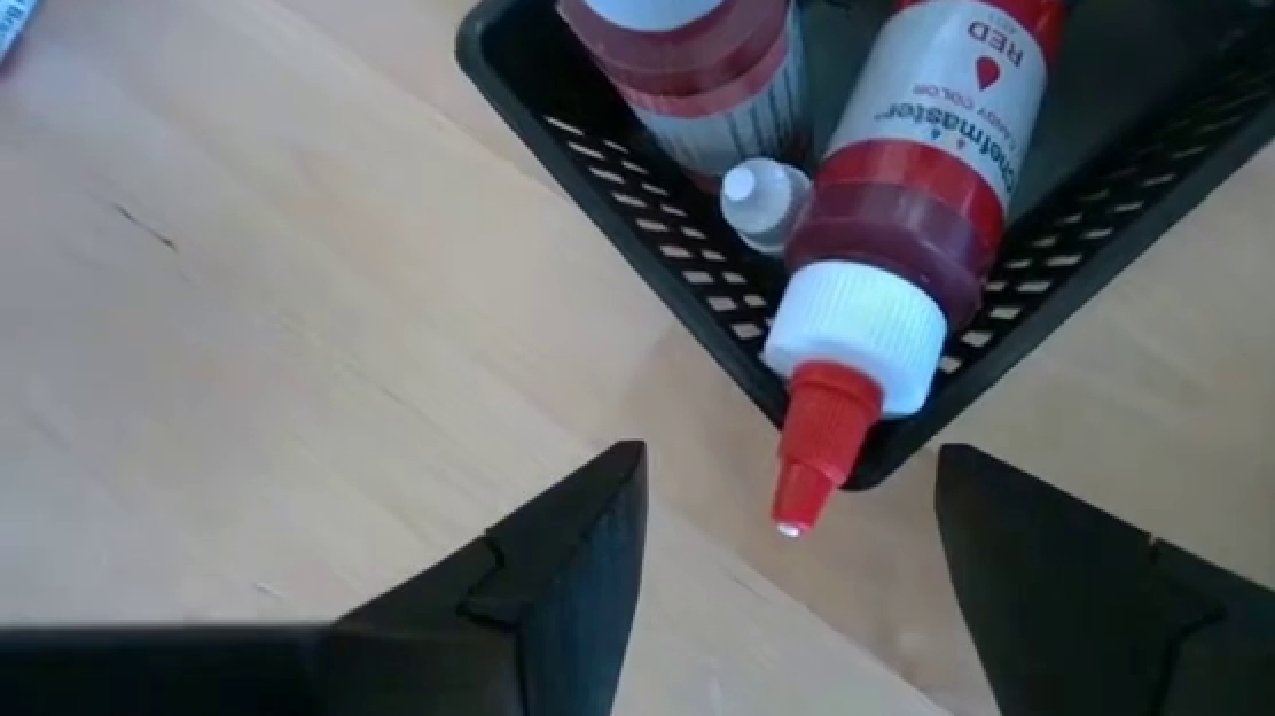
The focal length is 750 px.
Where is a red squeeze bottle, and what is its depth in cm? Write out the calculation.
Position in the image: (900, 230)
Edge pixels: (810, 201), (987, 273)
Size in pixels = √((987 - 810)² + (273 - 201)²) = 191 px
Physical size ≈ 3.2 cm
Distance from the camera = focal length × physical size / size in pixels = 750 × 3.2 / 191 = 12.6 cm
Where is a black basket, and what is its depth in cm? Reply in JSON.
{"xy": [1216, 35], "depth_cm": 16.6}
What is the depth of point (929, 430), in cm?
12.4
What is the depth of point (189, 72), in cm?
20.8
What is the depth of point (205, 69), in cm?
20.7
